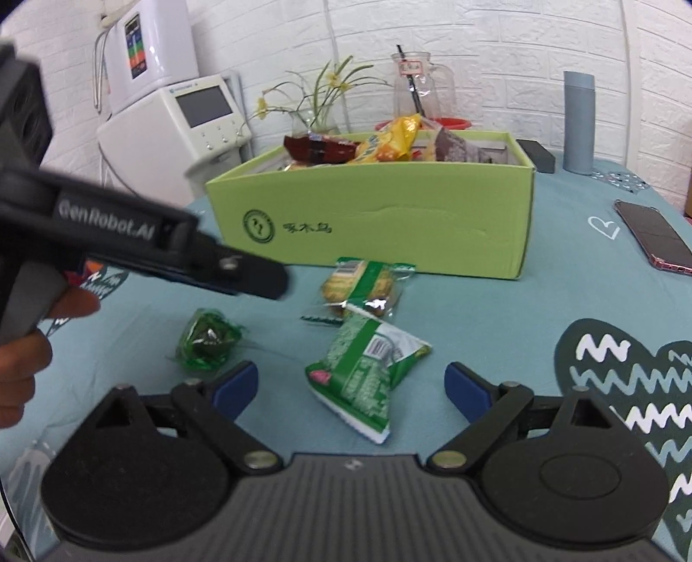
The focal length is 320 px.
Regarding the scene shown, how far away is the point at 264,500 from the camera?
44mm

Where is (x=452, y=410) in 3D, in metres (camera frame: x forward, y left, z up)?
(0.156, -0.050, -0.065)

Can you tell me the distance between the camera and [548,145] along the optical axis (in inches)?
22.41

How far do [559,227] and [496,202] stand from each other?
0.499 feet

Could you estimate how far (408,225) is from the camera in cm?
23.6

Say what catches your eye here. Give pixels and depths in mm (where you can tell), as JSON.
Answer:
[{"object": "black case", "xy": [539, 158], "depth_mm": 442}, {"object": "white machine", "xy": [173, 126], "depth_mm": 590}, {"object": "lime-green box", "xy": [389, 234], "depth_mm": 246}, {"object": "green packet", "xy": [368, 376], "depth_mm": 151}, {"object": "phone", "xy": [653, 236]}, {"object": "green band", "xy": [363, 290]}]

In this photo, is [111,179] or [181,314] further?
[111,179]

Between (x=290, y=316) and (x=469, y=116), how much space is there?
2.016 feet

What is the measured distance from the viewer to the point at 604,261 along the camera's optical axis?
0.761 ft

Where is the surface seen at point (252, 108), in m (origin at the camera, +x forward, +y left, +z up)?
(0.759, 0.287, 0.494)

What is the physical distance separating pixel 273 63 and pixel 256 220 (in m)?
0.652

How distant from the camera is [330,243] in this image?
0.887ft

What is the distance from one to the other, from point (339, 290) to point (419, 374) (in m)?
0.082

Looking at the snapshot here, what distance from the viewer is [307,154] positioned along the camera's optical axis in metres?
0.297

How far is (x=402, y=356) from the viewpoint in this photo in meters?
0.167

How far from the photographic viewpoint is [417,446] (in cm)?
14.3

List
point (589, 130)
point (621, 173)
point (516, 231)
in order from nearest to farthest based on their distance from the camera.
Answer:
point (516, 231), point (589, 130), point (621, 173)

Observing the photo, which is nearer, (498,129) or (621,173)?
(621,173)
